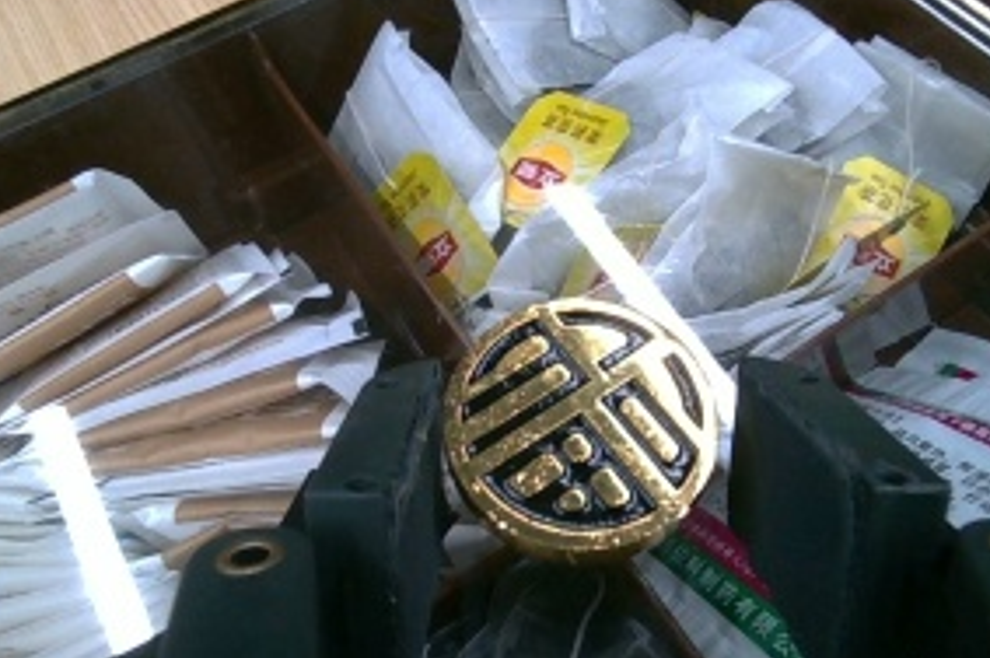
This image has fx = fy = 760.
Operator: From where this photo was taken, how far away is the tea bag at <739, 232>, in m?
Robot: 0.146 metres from the camera.
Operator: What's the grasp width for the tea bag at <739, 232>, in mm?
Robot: I'd estimate 23 millimetres.
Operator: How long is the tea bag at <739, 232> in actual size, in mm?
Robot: My estimate is 36 millimetres.
